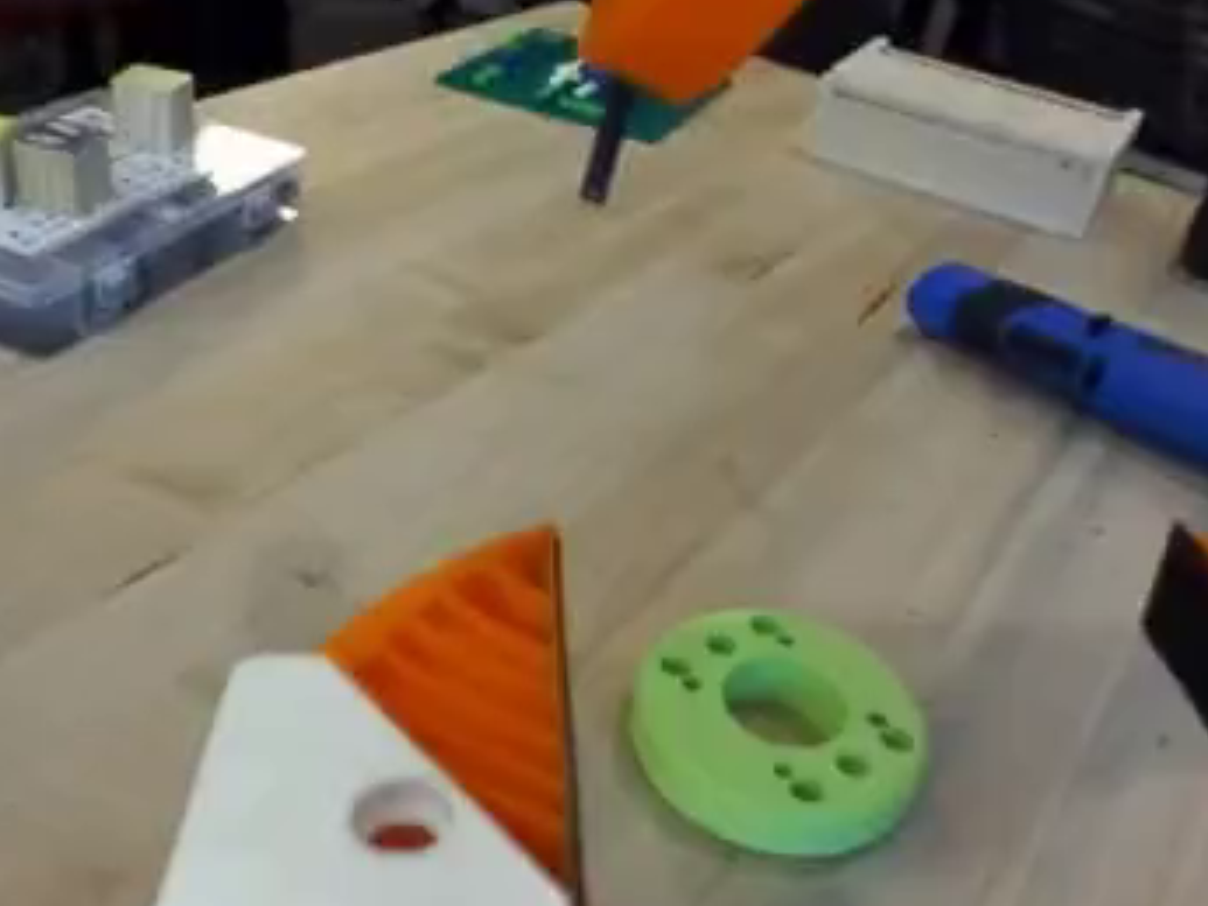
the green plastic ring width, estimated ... 0.09 metres
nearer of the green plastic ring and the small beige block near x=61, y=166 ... the green plastic ring
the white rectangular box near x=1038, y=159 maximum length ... 0.18 metres
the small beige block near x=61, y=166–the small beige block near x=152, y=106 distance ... 0.07 metres
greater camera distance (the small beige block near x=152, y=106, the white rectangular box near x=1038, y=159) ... the white rectangular box
